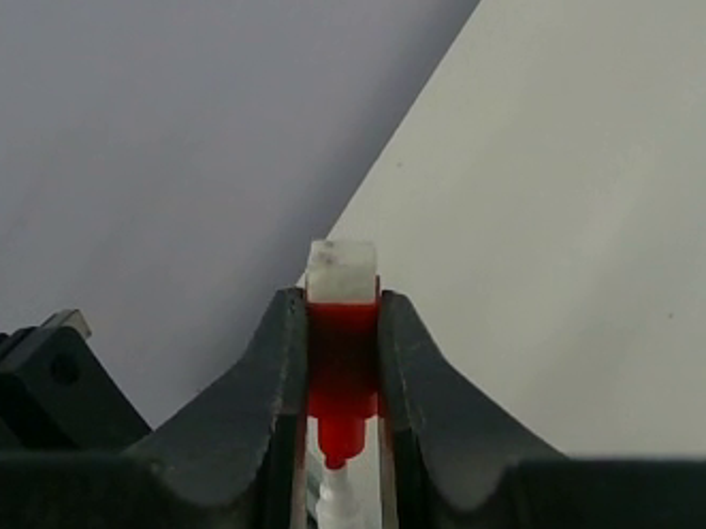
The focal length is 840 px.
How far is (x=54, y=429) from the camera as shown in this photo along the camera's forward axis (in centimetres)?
19.7

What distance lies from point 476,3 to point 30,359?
61.1 centimetres

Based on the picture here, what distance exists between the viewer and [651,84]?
1.681ft

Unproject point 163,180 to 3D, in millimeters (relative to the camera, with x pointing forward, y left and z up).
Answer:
(644, 147, 66)

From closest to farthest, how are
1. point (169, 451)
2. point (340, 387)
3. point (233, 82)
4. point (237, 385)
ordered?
point (169, 451) < point (237, 385) < point (340, 387) < point (233, 82)

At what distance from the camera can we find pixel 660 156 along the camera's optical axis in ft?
1.589

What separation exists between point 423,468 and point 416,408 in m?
0.018

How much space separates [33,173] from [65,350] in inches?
16.89

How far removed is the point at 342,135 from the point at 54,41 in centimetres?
24.6

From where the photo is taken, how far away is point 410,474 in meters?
0.075

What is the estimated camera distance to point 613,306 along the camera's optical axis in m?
0.465

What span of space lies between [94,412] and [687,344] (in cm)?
32.0

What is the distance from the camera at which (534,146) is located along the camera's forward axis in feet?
1.840

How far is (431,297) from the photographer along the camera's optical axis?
56.9 cm

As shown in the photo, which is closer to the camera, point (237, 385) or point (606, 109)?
point (237, 385)

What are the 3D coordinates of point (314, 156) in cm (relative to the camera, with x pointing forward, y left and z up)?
(70.1, 3.2, 9.1)

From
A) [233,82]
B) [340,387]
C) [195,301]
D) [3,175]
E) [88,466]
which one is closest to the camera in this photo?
[88,466]

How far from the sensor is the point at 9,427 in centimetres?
19.8

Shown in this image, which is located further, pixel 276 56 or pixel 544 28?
pixel 276 56

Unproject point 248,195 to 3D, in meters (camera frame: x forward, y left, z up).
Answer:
(0.684, 0.086, 0.057)

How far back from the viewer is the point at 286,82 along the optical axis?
2.180ft

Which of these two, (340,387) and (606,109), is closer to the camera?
(340,387)

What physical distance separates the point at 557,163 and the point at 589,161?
2.4 centimetres
